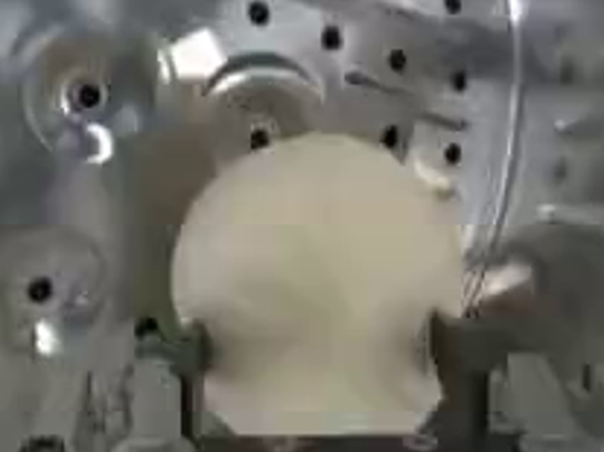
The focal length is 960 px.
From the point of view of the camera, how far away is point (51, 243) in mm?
251

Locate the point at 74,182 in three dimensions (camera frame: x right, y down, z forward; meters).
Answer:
(-0.060, -0.012, 0.250)

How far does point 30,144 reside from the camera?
0.795 ft

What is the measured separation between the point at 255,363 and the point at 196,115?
86 millimetres

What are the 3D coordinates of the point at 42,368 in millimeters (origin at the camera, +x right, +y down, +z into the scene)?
(-69, 37, 256)

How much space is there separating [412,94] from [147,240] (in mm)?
91

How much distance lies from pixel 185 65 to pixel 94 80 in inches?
0.99

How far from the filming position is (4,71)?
0.236 m

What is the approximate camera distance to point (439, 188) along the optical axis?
29.3 centimetres

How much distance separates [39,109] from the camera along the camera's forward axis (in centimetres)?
24.1

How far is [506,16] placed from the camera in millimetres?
285

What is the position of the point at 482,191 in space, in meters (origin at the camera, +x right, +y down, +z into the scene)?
(0.055, -0.011, 0.293)

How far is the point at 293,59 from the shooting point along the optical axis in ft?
0.888

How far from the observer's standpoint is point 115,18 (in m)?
0.245

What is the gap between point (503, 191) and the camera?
0.957ft

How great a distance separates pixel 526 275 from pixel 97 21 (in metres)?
0.141

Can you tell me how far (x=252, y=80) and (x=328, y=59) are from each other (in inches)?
0.98
